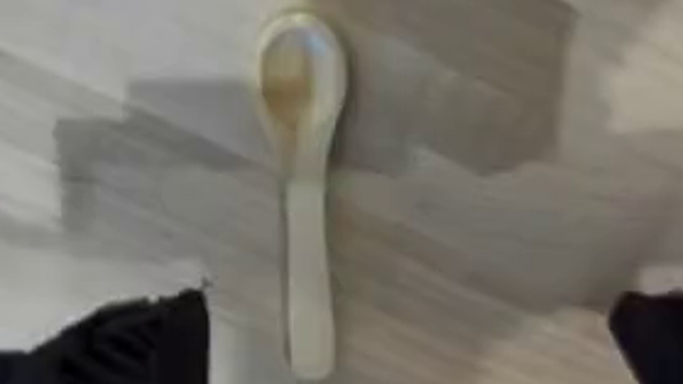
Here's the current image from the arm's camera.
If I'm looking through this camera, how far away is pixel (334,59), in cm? Somewhere near 23.3 cm.
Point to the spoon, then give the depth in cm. (297,169), 24.4 cm
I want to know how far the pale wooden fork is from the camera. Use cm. This image doesn't seem to have a pale wooden fork in it.
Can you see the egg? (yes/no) No.
